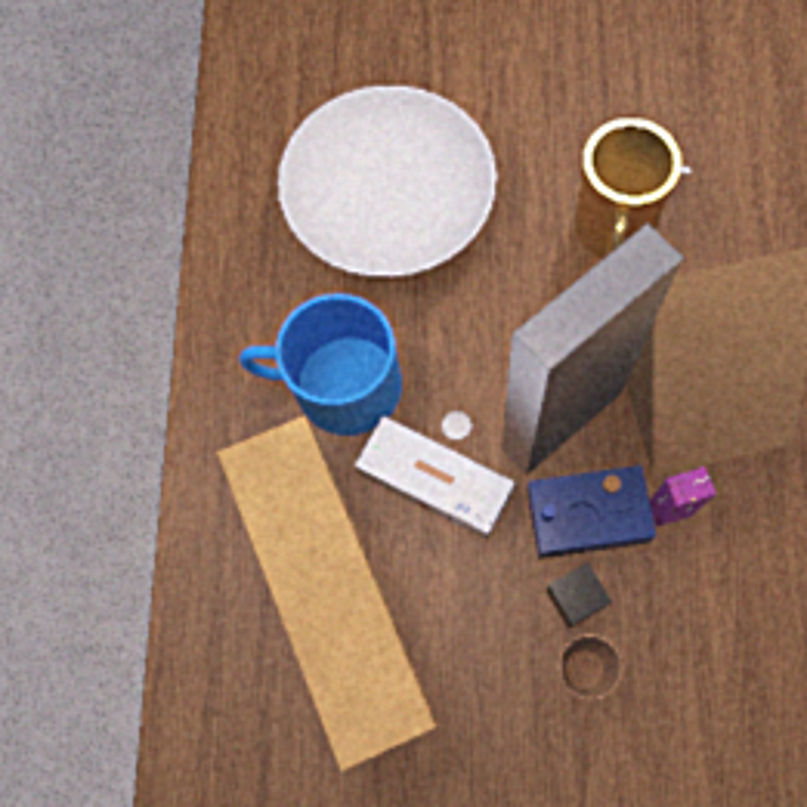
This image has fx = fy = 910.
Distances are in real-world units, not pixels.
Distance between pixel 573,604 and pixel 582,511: 0.08 m
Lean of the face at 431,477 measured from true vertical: 90 deg
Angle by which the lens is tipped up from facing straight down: 20 deg
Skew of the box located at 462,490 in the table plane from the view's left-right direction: 29 deg
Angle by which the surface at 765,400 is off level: 57 deg
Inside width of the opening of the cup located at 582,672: 0.04 m
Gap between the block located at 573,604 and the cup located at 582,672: 0.01 m
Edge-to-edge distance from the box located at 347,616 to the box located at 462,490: 0.02 m
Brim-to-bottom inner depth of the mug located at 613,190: 0.09 m
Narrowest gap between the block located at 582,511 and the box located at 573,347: 0.01 m
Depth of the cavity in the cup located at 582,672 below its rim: 0.04 m
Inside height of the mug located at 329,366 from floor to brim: 0.08 m
